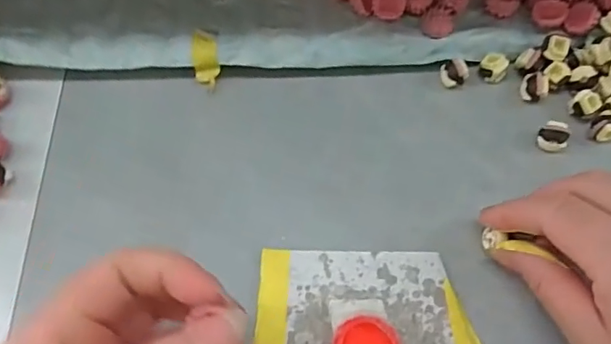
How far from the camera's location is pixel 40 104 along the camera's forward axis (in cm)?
30.5

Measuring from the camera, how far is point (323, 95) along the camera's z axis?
0.310 metres

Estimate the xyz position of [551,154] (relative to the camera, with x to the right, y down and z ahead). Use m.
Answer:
(0.141, -0.010, 0.291)

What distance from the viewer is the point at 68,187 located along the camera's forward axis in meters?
0.282

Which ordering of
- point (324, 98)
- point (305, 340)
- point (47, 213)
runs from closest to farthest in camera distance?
point (305, 340) → point (47, 213) → point (324, 98)

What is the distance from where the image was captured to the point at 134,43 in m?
0.315

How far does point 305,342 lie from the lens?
0.787 ft

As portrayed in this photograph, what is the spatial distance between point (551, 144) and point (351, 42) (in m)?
0.131

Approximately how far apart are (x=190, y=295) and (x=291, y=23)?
20.1 cm

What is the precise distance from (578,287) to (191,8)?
26.6 cm

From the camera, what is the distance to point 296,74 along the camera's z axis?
1.036ft

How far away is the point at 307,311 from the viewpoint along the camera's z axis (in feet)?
0.812

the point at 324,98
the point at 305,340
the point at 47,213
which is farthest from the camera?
the point at 324,98

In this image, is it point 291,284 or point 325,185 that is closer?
point 291,284

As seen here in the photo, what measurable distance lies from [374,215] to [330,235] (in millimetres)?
27

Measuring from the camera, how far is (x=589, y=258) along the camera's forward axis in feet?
0.663

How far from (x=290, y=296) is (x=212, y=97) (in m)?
0.131

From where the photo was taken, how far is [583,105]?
11.79 inches

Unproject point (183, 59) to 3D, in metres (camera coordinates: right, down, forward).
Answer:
(-0.074, -0.067, 0.314)

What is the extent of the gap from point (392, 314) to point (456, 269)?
43 millimetres

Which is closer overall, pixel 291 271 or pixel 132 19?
pixel 291 271

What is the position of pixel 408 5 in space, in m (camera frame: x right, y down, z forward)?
(0.063, -0.102, 0.320)
